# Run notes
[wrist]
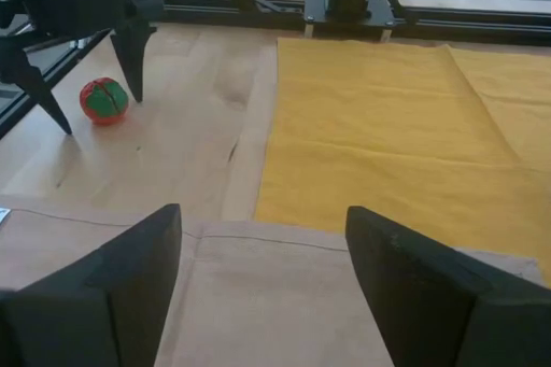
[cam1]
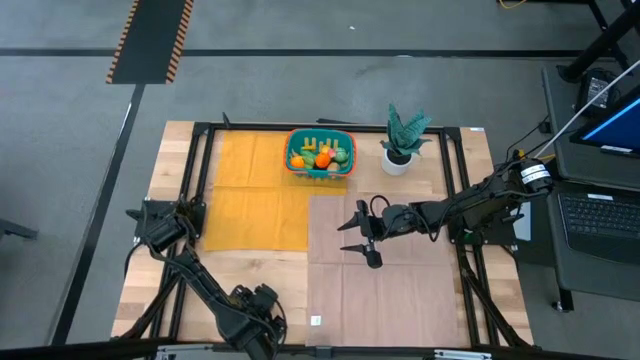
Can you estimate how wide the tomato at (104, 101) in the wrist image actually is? It's about 1.6 inches across.
